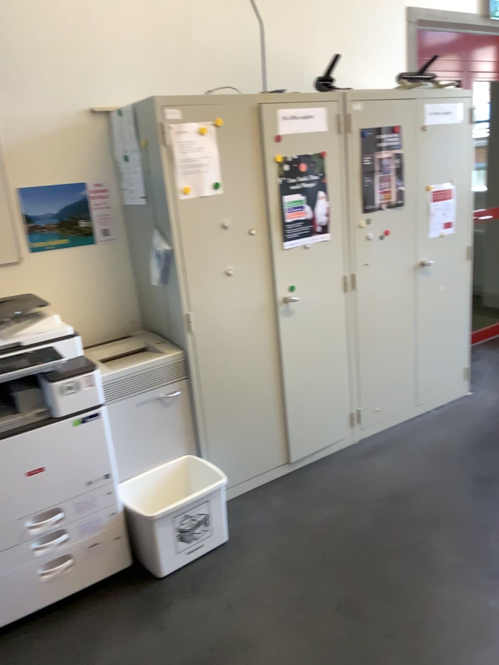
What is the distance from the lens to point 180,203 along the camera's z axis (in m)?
2.39

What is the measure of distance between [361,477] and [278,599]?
3.11 feet

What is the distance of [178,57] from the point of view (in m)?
2.78

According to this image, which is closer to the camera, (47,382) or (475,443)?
(47,382)

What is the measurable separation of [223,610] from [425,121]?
2636 mm

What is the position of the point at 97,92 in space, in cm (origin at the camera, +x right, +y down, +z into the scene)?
(-70, -112, 260)

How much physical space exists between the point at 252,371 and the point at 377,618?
121 centimetres

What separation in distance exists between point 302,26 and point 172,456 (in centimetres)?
245

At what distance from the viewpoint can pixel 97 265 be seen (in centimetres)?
276

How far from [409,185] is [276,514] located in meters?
1.89

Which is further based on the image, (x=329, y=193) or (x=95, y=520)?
(x=329, y=193)

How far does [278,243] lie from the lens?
2691 mm

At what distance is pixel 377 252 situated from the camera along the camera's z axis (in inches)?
121

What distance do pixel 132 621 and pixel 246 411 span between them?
106 cm

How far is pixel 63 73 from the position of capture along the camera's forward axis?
8.22 feet

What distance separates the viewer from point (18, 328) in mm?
2152

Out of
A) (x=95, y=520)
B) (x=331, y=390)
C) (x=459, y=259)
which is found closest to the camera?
(x=95, y=520)

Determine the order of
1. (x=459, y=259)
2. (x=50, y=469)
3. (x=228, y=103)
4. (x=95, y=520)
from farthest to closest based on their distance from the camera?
1. (x=459, y=259)
2. (x=228, y=103)
3. (x=95, y=520)
4. (x=50, y=469)

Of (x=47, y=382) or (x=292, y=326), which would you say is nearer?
(x=47, y=382)

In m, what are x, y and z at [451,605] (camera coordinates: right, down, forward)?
(0.73, 0.98, 2.04)

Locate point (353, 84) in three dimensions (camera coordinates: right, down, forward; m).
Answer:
(0.63, -1.51, 3.40)

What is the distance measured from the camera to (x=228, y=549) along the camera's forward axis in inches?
97.1

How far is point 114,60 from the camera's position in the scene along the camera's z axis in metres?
2.61
